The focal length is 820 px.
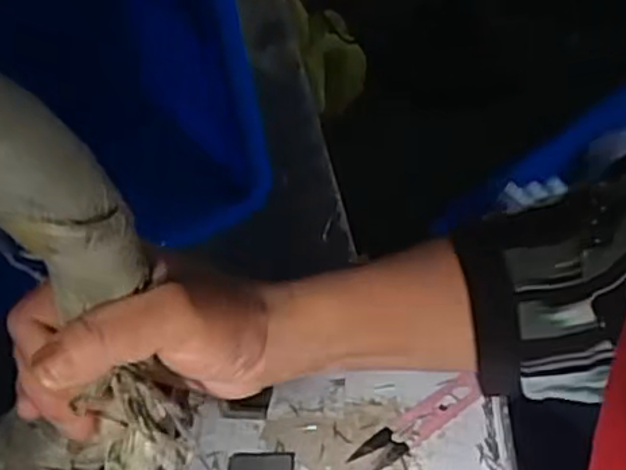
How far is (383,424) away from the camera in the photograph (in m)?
0.505

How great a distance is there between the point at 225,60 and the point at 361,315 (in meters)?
0.362

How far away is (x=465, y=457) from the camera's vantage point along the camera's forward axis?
1.586 ft

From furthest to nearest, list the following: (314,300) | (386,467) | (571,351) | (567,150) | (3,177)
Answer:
(567,150), (386,467), (571,351), (314,300), (3,177)

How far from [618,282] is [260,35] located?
625mm

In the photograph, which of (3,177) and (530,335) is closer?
(3,177)

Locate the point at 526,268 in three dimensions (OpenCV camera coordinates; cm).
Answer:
(9.7, 1.5, 36.9)

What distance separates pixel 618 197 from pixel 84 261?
0.778 ft

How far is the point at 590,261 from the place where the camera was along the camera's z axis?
1.200 ft

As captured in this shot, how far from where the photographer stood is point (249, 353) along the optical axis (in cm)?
32.8

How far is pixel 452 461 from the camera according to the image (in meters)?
0.481

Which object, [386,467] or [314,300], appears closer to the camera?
[314,300]

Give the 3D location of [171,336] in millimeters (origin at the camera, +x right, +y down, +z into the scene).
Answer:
(-52, 38, 303)

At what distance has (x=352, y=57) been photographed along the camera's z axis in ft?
6.591

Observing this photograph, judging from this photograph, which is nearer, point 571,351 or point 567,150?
point 571,351

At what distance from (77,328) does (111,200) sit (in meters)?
0.051

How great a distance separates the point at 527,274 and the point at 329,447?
0.192 meters

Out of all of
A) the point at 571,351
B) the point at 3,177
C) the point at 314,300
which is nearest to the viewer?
the point at 3,177

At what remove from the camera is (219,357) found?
317 millimetres

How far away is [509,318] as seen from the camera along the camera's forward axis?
368mm

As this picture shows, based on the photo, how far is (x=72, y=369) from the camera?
29.3 centimetres

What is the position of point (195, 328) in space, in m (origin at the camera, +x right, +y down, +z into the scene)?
(-0.044, 0.035, 0.306)
